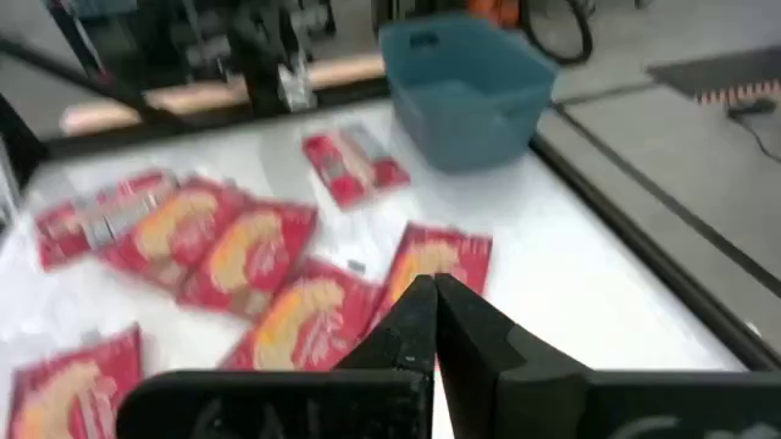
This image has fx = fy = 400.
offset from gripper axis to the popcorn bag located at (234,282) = Left by 17.8 centimeters; down by 15.3 centimeters
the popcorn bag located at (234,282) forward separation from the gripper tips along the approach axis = 27.4 centimeters
